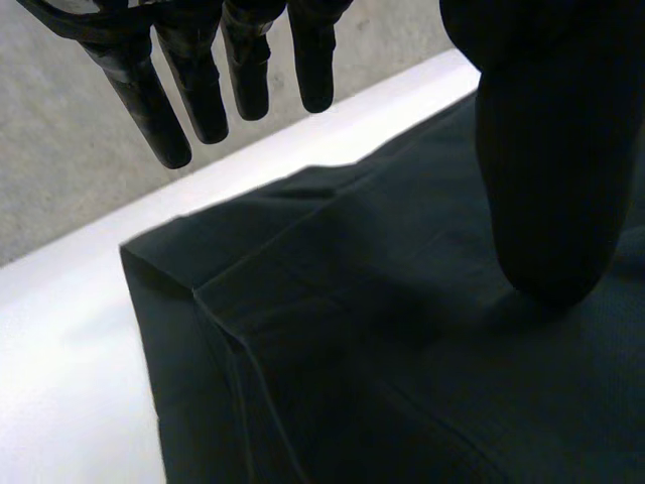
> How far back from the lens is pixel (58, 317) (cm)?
37.4 cm
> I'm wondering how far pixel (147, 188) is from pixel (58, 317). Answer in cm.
23.5 cm
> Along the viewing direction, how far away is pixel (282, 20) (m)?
0.613 m
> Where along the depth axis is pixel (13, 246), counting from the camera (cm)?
48.1 cm
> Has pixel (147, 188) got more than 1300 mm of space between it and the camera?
no
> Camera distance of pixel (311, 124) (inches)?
25.0 in
